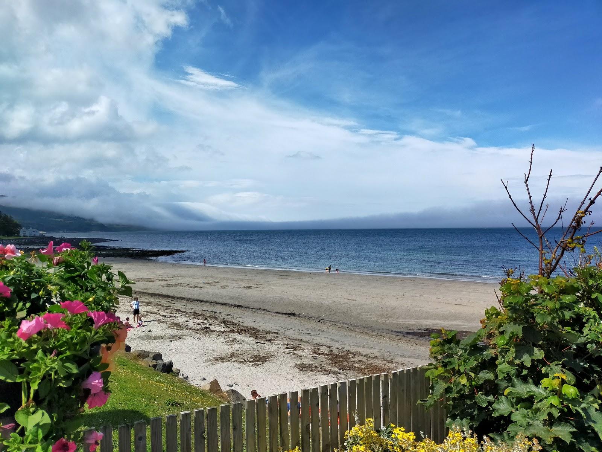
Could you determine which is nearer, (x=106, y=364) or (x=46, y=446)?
(x=46, y=446)

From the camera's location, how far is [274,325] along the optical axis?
20.4 m

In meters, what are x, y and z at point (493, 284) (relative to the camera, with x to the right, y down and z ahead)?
(16.95, 5.16, 36.31)

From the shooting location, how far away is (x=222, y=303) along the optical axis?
27141 mm

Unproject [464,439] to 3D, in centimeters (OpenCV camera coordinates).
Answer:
(173, 226, 436)

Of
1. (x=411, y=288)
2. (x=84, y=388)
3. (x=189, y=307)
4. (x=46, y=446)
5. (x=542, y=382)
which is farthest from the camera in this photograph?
(x=411, y=288)

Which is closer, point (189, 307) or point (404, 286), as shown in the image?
point (189, 307)

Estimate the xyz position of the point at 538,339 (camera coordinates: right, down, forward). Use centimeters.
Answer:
(224, 107, 388)

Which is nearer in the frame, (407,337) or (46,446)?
(46,446)

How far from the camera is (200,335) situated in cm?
1730

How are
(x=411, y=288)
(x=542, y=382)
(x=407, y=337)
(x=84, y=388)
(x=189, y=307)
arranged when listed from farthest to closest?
(x=411, y=288) > (x=189, y=307) > (x=407, y=337) > (x=542, y=382) > (x=84, y=388)

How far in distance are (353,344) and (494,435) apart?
13172mm

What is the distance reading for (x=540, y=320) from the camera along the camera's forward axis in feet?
12.1

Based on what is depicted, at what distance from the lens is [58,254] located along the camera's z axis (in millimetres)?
2365

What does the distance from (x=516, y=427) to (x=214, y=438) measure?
2.78 metres

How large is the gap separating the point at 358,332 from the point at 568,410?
16385mm

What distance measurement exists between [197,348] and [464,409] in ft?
40.4

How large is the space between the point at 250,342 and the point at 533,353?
13.8 meters

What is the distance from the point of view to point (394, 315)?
23750mm

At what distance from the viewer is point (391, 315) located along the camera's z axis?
23672mm

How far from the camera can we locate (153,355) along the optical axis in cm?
1208

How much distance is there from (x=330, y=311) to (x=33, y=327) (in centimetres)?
2391

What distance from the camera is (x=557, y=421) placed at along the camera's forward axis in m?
3.74
